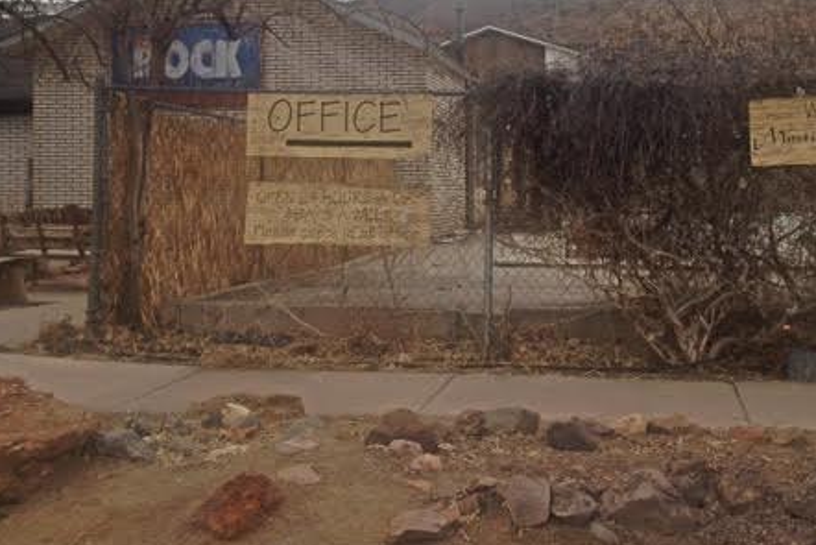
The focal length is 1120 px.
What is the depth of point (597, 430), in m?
5.910
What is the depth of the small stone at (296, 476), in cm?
530.9
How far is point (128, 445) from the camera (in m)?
5.879
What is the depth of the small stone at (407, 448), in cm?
565.2
